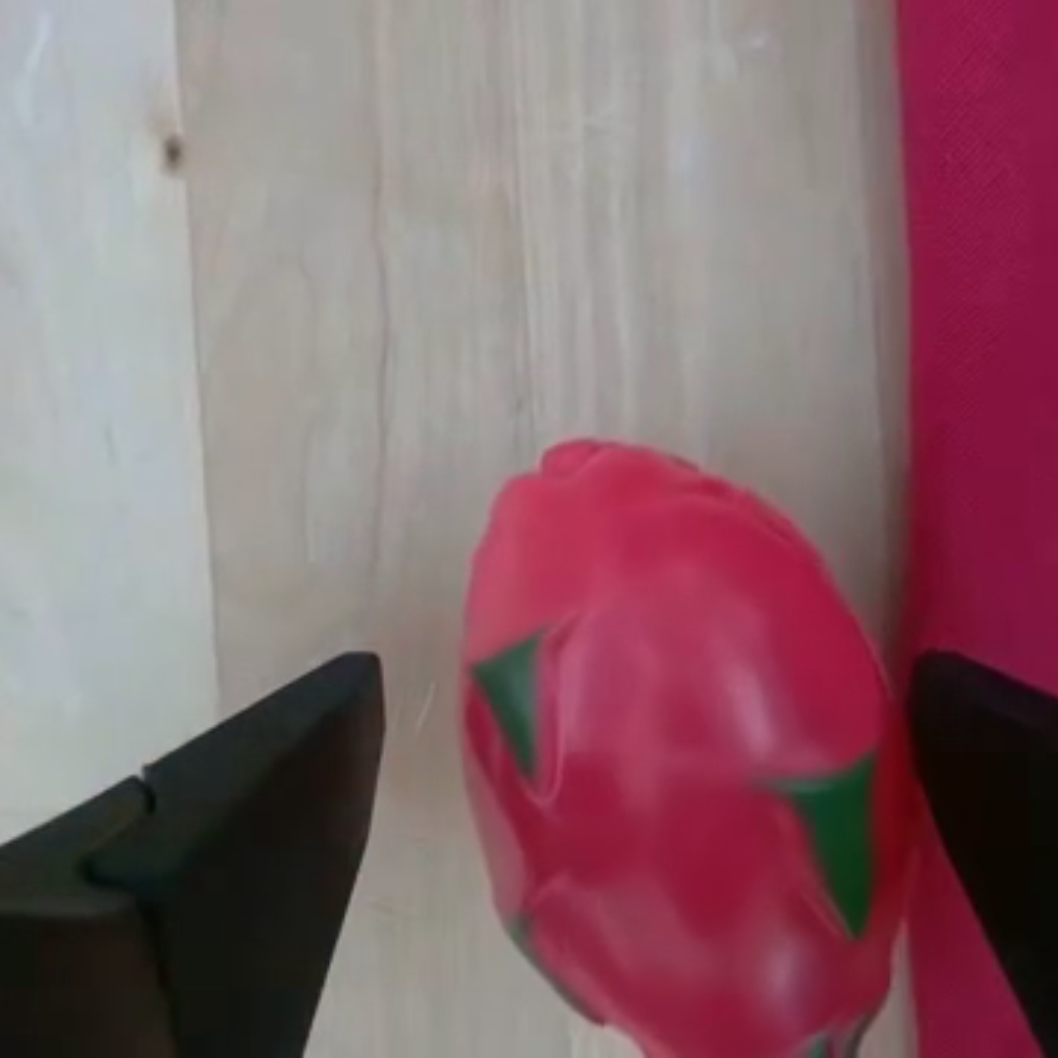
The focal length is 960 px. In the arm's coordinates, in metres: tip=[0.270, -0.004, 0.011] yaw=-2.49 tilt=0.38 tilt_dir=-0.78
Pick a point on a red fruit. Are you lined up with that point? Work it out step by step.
Red fruit: at (679, 699)
Spot straight below the gripper: (652, 703)
Gap right in the image ≈ 0.002 m
Gap up in the image ≈ 0.003 m
Image right, in the arm's axes = (cos(yaw), sin(yaw)) = (cos(-2.49), sin(-2.49)) = (-0.795, -0.606)
Image up, in the arm's axes = (-sin(yaw), cos(yaw)) = (0.606, -0.795)
Move = gap right × image right + gap up × image up = 0.002 × (-0.795, -0.606) + 0.003 × (0.606, -0.795) = (0.000, -0.004) m
Goal = tip + move = (0.270, -0.004) + (0.000, -0.004) = (0.270, -0.008) m
Distance to move = √(0.000² + (-0.004)²) = 0.004 m
Lined up (within 0.02 m)? 0.004 < 0.02, so yes
